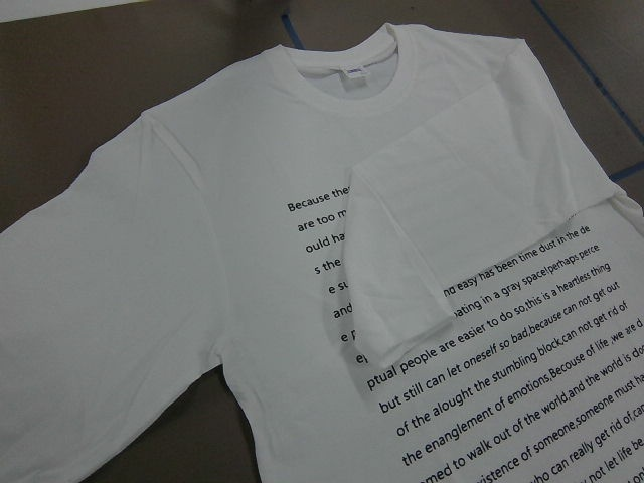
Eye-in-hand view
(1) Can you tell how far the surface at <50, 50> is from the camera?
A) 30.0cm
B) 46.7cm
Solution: B
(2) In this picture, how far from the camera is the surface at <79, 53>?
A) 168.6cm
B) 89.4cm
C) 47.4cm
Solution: C
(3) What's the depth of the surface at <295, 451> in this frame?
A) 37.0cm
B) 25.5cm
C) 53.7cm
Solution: A
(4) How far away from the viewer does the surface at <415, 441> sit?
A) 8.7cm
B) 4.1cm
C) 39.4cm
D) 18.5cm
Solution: C
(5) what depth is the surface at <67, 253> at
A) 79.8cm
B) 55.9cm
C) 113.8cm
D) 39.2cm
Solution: D
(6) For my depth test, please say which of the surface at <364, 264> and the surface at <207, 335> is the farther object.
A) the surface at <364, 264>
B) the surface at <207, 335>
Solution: A
